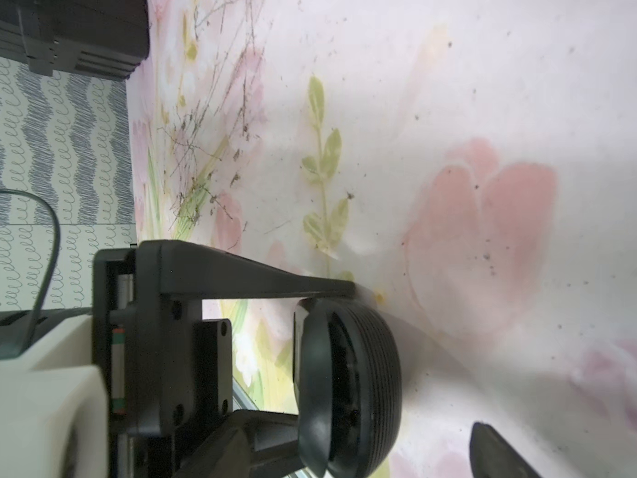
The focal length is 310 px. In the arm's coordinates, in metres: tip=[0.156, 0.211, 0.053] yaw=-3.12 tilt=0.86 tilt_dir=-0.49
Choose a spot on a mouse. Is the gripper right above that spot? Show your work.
Mouse: pixel (363, 381)
Where the gripper would land: (393, 423)
Error right in the picture ≈ -0.005 m
Error up in the picture ≈ 0.015 m
Picture right, in the arm's axes = (cos(yaw), sin(yaw)) = (cos(-3.12), sin(-3.12)) = (-1.000, -0.022)
Picture up, in the arm's axes = (-sin(yaw), cos(yaw)) = (0.022, -1.000)
Move = error right × picture right + error up × picture up = -0.005 × (-1.000, -0.022) + 0.015 × (0.022, -1.000) = (0.005, -0.015) m
Goal = tip + move = (0.156, 0.211) + (0.005, -0.015) = (0.161, 0.196) m
Length of the move = √(0.005² + (-0.015)²) = 0.016 m
Lined up (within 0.02 m)? 0.016 < 0.02, so yes
